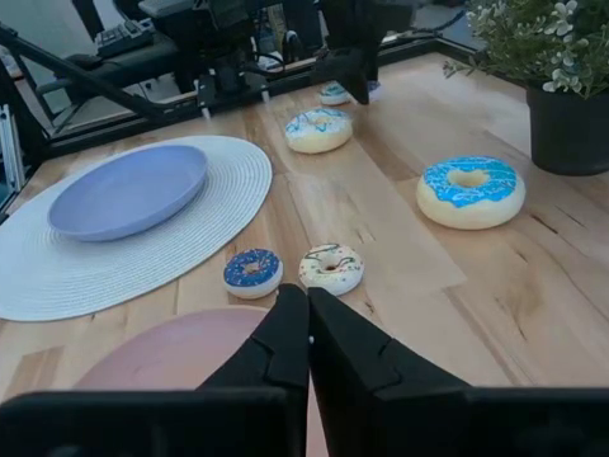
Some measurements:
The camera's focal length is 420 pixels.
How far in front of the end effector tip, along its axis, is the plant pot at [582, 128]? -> roughly 23.6 cm
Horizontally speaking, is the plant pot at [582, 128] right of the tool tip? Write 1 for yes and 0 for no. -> 1
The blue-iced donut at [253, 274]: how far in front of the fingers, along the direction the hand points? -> roughly 19.6 cm
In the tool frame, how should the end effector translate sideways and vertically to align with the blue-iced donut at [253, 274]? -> 2.2 cm to the left, 9.0 cm down
